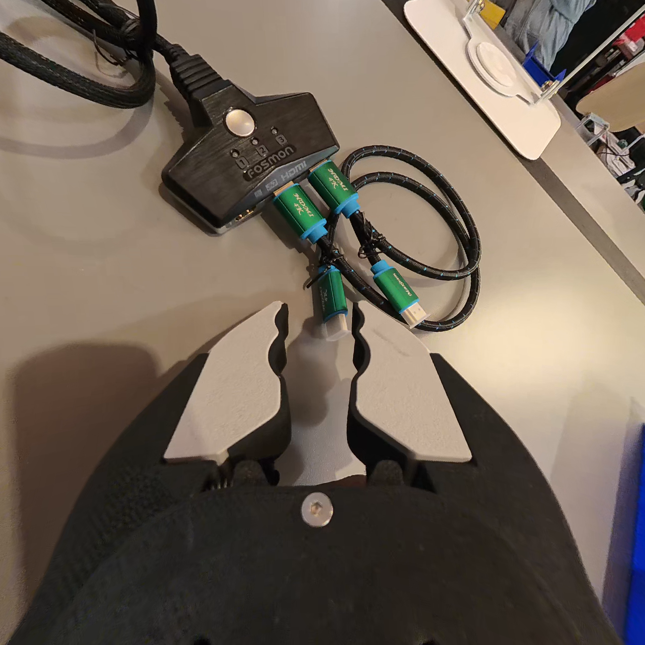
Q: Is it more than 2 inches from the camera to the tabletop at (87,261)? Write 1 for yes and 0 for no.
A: 1
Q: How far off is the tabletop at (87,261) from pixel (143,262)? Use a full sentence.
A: The segment joining pixel (143,262) and the tabletop at (87,261) has a length of 1 inch.
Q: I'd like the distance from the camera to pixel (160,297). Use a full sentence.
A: Pixel (160,297) lies at roughly 5 inches from the camera.
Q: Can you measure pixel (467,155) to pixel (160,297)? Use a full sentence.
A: The direct distance between pixel (467,155) and pixel (160,297) works out to 12 inches.
